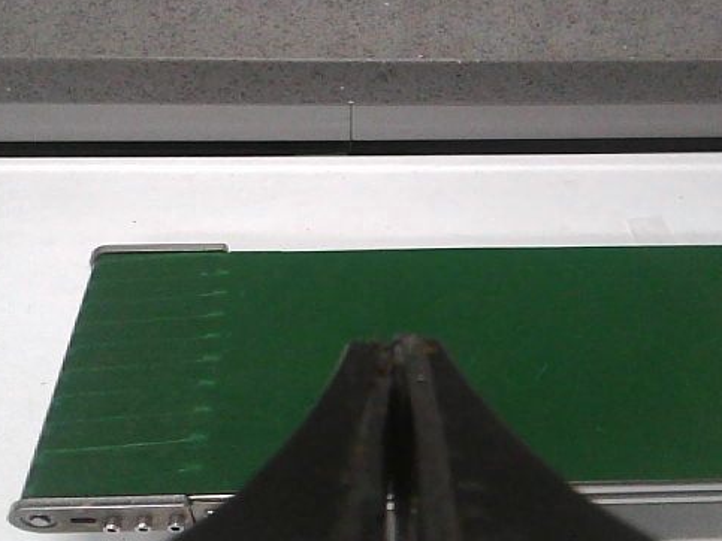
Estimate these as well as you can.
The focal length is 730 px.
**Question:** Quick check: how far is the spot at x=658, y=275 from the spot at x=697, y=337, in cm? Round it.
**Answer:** Approximately 5 centimeters.

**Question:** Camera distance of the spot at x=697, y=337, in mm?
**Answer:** I'd estimate 406 millimeters.

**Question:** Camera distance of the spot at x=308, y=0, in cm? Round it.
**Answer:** 58 centimeters from the camera.

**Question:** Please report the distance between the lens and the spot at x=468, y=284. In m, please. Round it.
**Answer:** That's 0.43 meters.

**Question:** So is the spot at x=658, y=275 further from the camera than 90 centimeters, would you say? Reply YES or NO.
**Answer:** NO

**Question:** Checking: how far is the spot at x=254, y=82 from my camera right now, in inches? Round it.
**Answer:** Somewhere near 21 inches.

